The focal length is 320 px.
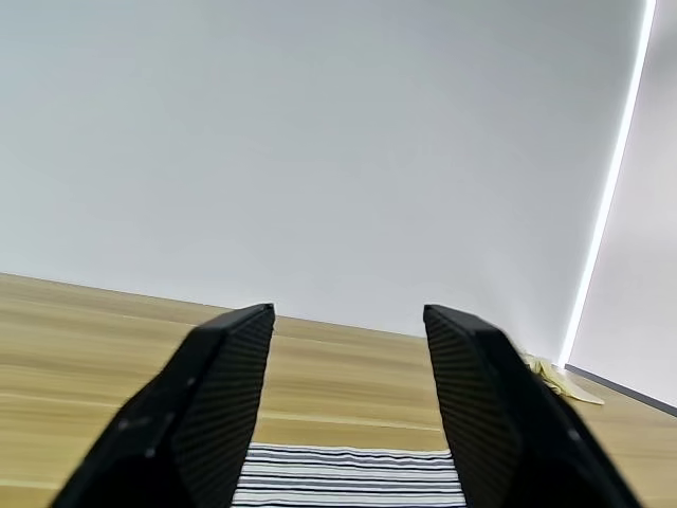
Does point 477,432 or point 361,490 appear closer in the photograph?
point 477,432

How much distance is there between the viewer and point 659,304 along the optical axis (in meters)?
0.746

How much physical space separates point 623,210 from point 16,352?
4.038 ft

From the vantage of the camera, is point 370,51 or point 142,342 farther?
point 370,51

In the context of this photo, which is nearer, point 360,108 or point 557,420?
point 557,420

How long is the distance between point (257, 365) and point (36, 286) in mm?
741

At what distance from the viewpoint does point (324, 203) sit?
0.707m

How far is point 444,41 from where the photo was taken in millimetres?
707

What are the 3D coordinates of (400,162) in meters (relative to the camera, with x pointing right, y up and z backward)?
(0.131, 0.254, -0.728)

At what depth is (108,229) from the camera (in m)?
0.636

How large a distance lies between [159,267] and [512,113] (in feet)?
2.855

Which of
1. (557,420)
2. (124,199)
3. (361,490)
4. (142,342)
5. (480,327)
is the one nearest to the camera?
(557,420)

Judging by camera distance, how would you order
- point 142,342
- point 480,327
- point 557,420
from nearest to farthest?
point 557,420, point 480,327, point 142,342

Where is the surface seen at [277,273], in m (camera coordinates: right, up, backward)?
(-0.146, 0.001, -0.711)

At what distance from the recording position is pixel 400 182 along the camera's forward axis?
735 mm

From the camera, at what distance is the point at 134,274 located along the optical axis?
0.658 m

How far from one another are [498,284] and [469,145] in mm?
354

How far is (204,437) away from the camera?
61 mm

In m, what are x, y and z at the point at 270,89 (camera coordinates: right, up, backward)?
(-0.149, 0.377, -0.656)

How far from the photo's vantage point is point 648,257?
77.3 centimetres

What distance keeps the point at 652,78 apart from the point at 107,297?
1.365 meters

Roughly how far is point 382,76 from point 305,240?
391 mm

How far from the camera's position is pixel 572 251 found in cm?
85.8
